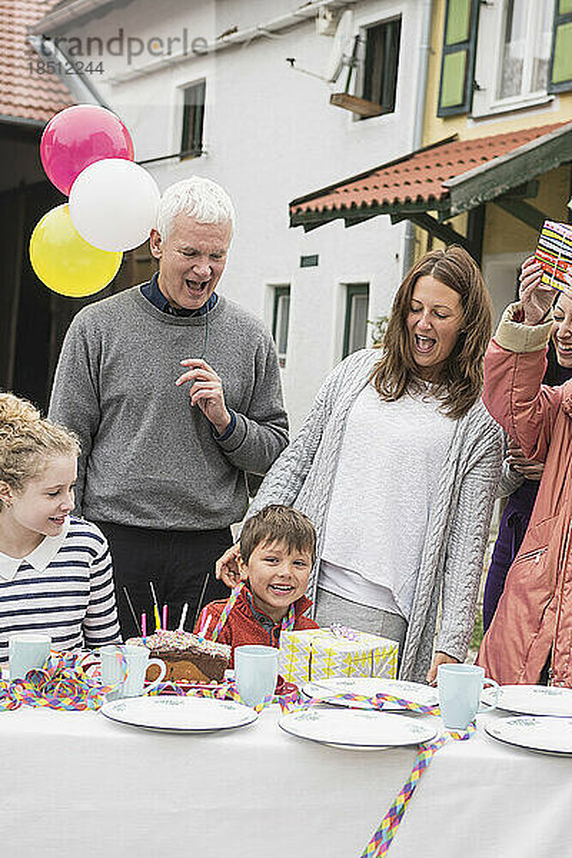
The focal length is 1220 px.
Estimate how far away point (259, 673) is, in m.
1.946
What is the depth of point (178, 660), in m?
2.082
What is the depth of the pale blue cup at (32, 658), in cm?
199.1
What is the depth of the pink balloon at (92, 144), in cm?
361.1
